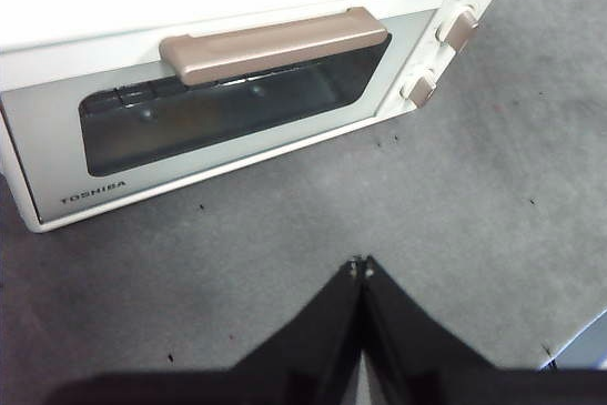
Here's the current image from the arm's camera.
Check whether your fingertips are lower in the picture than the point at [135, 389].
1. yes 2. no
2. no

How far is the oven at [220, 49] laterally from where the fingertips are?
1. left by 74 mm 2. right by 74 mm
1. left by 74 mm

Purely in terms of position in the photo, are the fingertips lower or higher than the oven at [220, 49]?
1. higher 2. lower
2. lower

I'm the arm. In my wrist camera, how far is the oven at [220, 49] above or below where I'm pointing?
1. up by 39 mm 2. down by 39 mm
1. up by 39 mm

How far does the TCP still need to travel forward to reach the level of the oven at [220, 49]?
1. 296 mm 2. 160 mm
2. 160 mm

